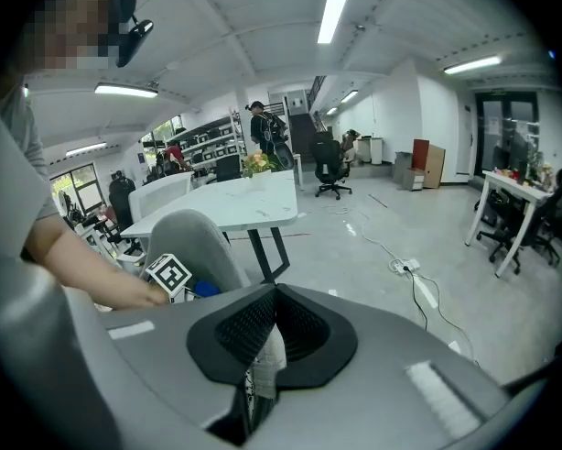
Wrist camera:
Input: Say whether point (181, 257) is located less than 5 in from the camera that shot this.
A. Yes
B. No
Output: B
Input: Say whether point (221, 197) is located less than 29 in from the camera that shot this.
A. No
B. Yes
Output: B
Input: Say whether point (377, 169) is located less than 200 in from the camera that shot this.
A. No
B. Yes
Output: B
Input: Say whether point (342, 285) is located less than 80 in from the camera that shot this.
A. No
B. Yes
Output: B
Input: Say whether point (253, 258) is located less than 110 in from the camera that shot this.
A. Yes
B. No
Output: A
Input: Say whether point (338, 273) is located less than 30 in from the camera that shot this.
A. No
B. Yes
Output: A
